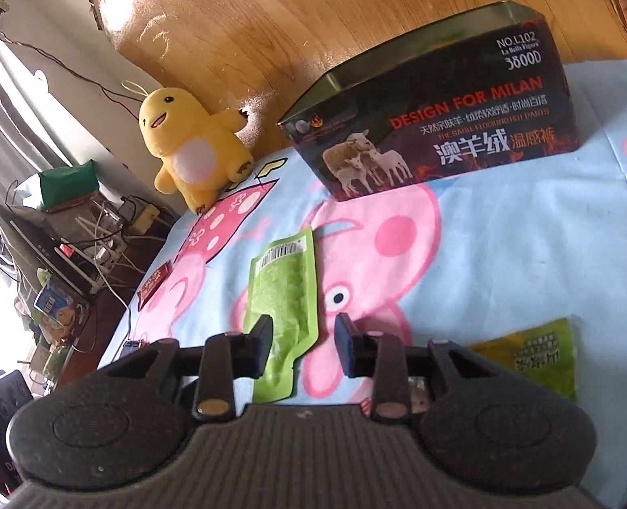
Operator: Which is farther from the spot the photo was taken from, the yellow-green packet at (527, 358) or pixel (353, 266)?
(1) the yellow-green packet at (527, 358) (2) pixel (353, 266)
Robot: 2
Operator: Which is farther from the spot the photo was taken from, pixel (124, 322) or pixel (378, 233)?
(1) pixel (378, 233) (2) pixel (124, 322)
Robot: 2
Operator: Which is farther from the spot the photo was taken from, pixel (491, 338) or pixel (297, 214)?
(1) pixel (297, 214) (2) pixel (491, 338)
Robot: 1
